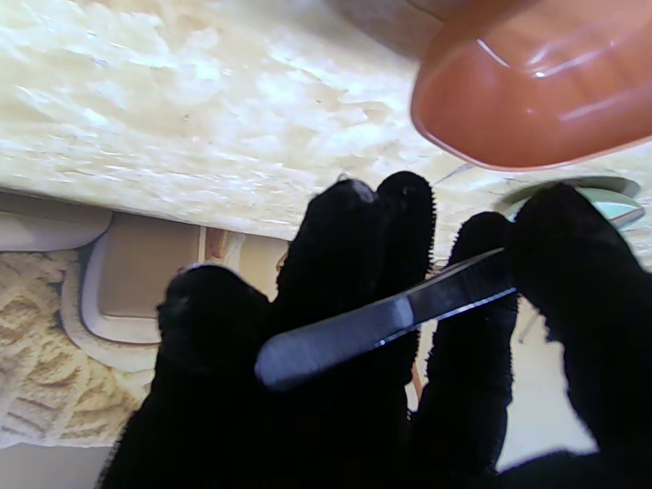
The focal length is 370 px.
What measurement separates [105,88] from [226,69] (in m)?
0.067

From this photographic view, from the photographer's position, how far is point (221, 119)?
208mm

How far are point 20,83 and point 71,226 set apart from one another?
7.94 inches

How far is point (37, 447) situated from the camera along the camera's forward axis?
0.901 ft

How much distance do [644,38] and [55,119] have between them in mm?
283

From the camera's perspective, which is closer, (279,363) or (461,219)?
(279,363)

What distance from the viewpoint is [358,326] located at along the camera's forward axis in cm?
7.2

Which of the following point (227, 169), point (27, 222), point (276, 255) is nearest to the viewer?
point (227, 169)

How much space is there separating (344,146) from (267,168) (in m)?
0.064

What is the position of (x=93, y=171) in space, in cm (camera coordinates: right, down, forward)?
(-17.5, -5.5, 29.0)

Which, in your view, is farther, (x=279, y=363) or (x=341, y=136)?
(x=341, y=136)

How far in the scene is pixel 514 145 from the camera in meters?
0.156

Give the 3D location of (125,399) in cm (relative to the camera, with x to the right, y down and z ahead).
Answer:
(-16.9, 13.1, 32.3)

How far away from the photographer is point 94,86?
0.188 m

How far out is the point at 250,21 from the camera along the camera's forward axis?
0.141 metres

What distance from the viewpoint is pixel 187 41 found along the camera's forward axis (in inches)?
6.03

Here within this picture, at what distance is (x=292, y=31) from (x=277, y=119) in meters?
0.063

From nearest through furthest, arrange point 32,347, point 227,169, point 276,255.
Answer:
1. point 227,169
2. point 32,347
3. point 276,255

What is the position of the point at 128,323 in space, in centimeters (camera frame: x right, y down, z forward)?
(-17.8, 7.1, 34.5)

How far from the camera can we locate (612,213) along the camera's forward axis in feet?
0.875

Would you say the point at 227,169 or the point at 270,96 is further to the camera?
the point at 227,169

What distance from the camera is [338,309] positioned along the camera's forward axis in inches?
2.92

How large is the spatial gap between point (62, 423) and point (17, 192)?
0.205 m
